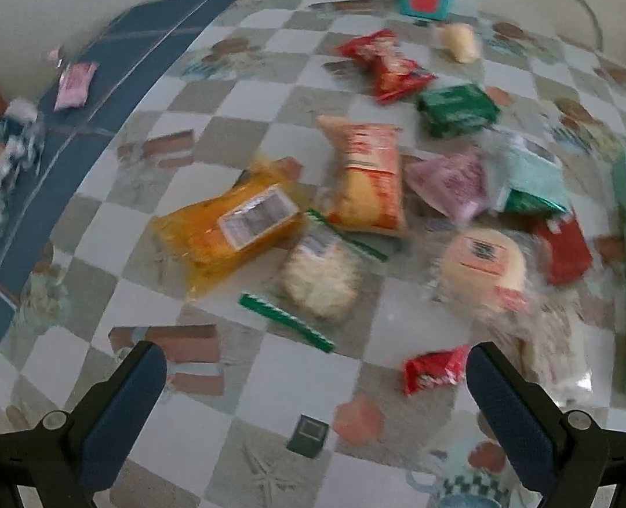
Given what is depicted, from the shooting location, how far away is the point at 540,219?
22.3 cm

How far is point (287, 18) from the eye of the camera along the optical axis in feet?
1.37

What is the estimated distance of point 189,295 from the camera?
0.25 meters

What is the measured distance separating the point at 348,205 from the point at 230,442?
0.17 metres

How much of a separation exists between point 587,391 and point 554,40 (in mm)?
485

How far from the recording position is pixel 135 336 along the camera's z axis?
9.37 inches

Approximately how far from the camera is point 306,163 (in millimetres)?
295

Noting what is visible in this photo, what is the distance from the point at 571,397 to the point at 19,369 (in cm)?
44.1

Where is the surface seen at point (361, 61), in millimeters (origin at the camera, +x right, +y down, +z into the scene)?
(49, -195, 321)

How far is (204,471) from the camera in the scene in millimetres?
190

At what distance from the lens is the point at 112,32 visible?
490 mm

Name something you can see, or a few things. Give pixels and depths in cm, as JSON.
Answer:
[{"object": "orange packet", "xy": [365, 178], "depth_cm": 23.6}, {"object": "small red candy", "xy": [432, 369], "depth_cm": 19.5}, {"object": "green packet", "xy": [458, 109], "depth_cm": 27.9}, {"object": "yellow packet", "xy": [229, 227], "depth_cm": 22.5}]

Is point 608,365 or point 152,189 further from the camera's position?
point 152,189

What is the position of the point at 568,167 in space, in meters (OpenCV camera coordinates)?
(0.246, -0.082, 0.272)

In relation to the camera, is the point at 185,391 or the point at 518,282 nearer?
the point at 518,282

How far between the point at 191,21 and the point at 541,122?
1.678ft

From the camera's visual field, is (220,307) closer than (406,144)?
Yes

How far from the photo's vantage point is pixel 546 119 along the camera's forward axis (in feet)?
0.98
